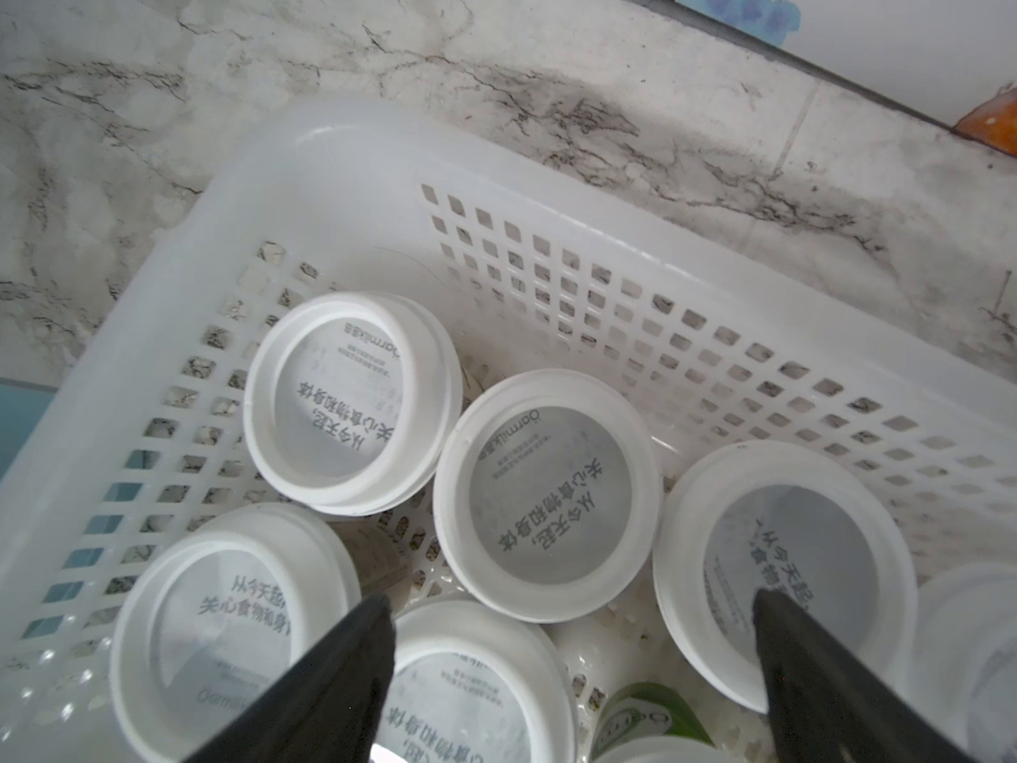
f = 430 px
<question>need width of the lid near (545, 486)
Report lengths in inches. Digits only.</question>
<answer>2.5</answer>
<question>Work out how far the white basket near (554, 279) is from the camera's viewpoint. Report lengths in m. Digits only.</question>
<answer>0.145</answer>
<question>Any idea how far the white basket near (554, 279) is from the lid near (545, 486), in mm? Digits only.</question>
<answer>64</answer>
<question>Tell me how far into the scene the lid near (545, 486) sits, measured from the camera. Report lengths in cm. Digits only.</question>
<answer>12.8</answer>
